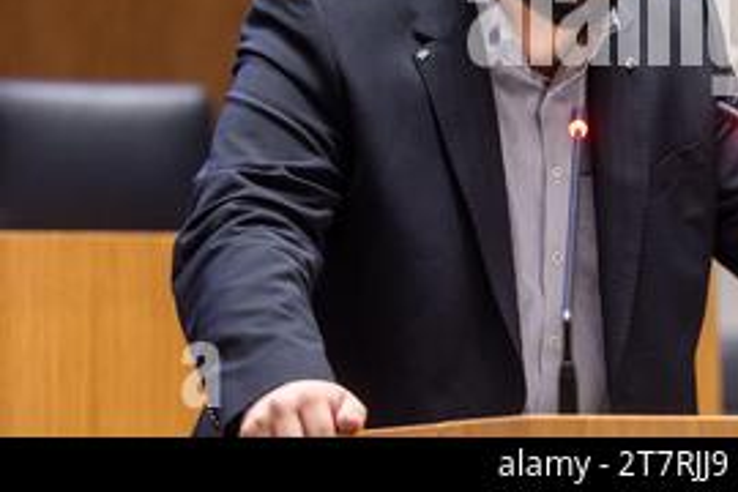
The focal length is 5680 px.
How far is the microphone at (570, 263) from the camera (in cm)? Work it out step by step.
Edge pixels: (578, 114), (568, 414)
Real span parallel to the image plane ≈ 24.4 cm
Apparent span = sqrt((578 - 568)^2 + (414 - 114)^2) = 300 px
Distance from the camera = focal length * real span / apparent span = 5680 * 24.4 / 300 = 462.0 cm
